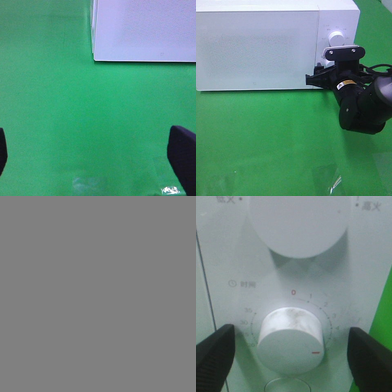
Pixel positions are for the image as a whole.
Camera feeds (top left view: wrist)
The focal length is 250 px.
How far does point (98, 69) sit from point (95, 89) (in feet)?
0.196

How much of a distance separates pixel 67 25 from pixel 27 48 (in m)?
0.132

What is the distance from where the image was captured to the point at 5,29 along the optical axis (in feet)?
1.878

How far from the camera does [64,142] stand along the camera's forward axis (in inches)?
14.16

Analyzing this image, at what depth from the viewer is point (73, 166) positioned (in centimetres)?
33.4

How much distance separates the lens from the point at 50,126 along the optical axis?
377mm

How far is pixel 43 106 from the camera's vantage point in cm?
40.7

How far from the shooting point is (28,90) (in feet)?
1.411

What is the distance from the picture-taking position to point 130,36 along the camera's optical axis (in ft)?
1.589

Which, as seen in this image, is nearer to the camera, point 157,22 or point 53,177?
point 53,177

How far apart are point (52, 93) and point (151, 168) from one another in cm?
20.3

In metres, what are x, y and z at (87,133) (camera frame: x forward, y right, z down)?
(0.374, -0.016, 0.053)

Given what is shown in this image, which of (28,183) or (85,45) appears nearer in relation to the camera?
(28,183)

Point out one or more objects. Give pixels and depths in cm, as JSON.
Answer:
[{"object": "bare green bench", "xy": [81, 102], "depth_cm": 41.8}]

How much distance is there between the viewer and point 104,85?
0.455 m

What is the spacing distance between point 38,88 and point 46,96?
27 mm

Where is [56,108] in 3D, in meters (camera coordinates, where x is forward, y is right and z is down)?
(0.405, -0.067, 0.017)

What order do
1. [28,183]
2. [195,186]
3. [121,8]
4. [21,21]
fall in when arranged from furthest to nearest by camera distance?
[21,21], [121,8], [28,183], [195,186]
